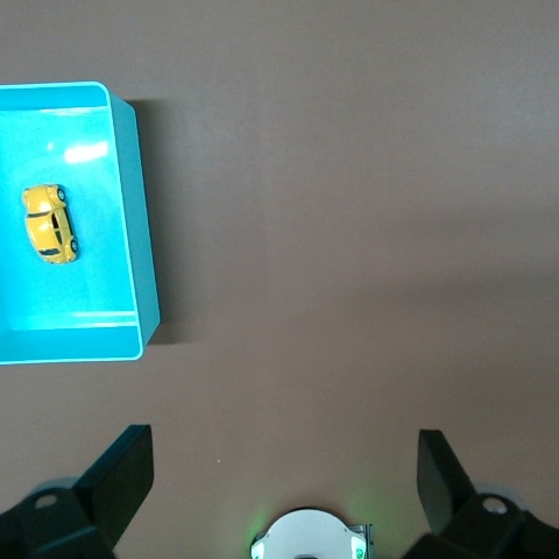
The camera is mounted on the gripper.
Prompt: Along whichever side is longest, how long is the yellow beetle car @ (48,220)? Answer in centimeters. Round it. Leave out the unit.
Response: 10

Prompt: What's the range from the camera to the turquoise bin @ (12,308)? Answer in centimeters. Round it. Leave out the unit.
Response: 64

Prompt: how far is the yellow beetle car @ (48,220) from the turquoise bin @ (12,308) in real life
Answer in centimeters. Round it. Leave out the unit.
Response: 16

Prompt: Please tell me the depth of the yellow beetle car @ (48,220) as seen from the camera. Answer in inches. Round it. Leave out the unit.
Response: 23

